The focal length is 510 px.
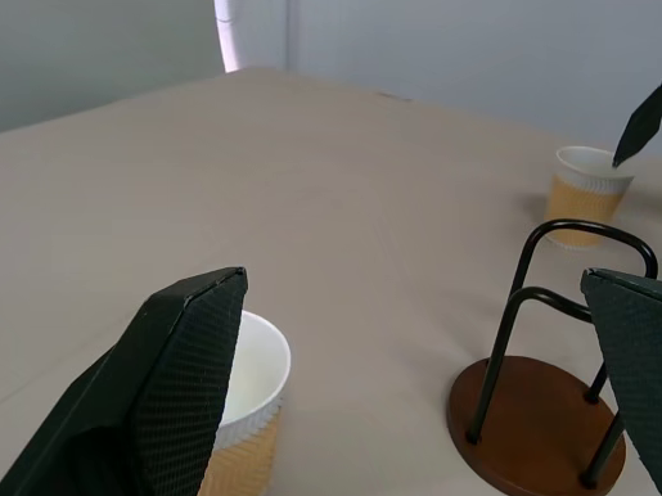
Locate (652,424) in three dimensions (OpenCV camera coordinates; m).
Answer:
(0.050, 0.028, 0.076)

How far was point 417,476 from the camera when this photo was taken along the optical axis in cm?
27.8

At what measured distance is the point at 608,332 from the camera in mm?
91

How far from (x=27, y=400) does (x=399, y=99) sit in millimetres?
718

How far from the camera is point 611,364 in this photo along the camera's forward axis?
9.0 centimetres

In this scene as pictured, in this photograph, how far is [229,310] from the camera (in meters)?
0.10

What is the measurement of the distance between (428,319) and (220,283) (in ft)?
1.00

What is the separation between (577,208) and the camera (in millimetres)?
468

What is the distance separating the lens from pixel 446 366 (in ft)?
1.12

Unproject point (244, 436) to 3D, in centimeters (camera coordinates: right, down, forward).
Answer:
(-3.5, 7.7, 20.9)

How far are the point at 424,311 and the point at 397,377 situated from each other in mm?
70

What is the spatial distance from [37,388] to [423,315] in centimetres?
26.0

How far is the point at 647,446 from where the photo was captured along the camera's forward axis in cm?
7.7

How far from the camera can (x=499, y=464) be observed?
0.889 ft

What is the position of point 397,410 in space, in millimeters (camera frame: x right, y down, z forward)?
(42, 102, 314)

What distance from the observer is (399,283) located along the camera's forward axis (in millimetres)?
416

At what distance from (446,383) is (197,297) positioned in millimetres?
280
